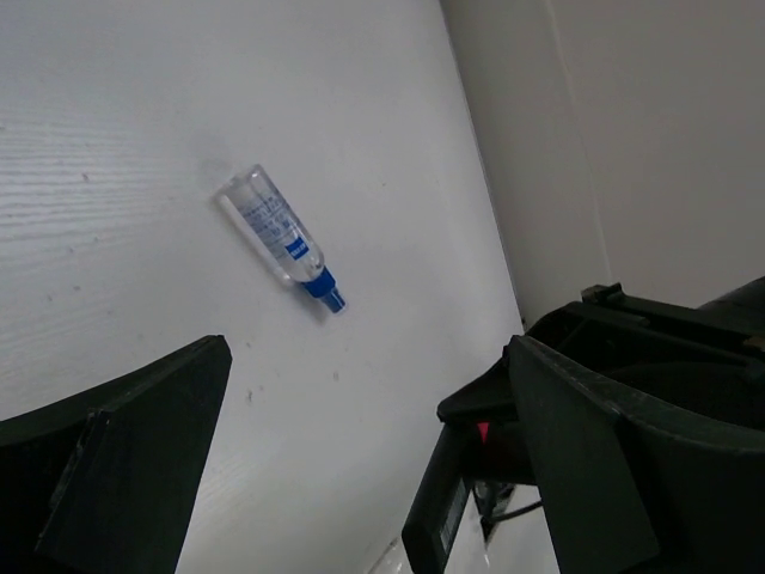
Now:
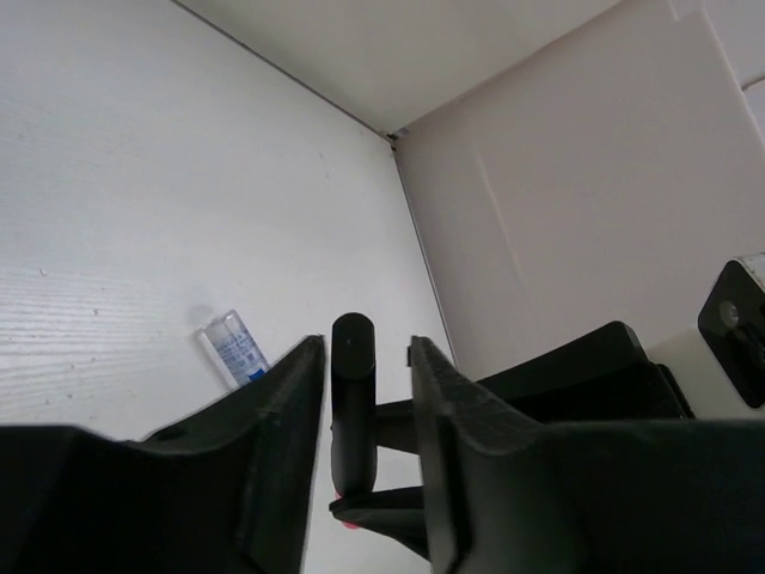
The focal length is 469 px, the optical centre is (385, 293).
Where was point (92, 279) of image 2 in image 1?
[71, 131]
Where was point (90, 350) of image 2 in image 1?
[89, 229]
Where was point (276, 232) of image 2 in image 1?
[295, 58]
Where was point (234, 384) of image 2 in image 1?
[271, 256]
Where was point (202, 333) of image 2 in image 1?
[223, 195]
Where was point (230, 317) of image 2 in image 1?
[255, 175]
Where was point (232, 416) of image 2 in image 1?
on the gripper
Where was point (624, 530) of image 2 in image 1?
on the gripper
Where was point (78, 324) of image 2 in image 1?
[66, 195]
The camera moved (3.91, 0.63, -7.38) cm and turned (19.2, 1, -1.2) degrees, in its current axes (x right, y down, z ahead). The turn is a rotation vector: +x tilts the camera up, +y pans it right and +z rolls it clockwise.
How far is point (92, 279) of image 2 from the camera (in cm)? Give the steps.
Same point in image 1: (71, 131)
Lens distortion: small
Without the rotation = (71, 131) rotated by (-19.2, -1, 1.2) degrees = (79, 287)
Shift in x = 79 - 92 = -13 px
Pixels from centre = 79 - 385 = -306 px
Depth = (focal length * move right - pixels from centre * move ahead) / shift = (469 * 3.91 - (-306) * (-7.38)) / (-13) = (1833.79 - 2258.28) / (-13) = -424.49 / (-13) = 32.7 cm
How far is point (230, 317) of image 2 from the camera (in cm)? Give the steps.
Same point in image 1: (255, 175)
Lens distortion: small
Without the rotation = (255, 175) rotated by (-19.2, -1, 1.2) degrees = (251, 332)
Shift in x = 251 - 230 = 21 px
Pixels from centre = 251 - 385 = -134 px
Depth = (focal length * move right - pixels from centre * move ahead) / shift = (469 * 3.91 - (-134) * (-7.38)) / 21 = (1833.79 - 988.92) / 21 = 844.87 / 21 = 40.2 cm
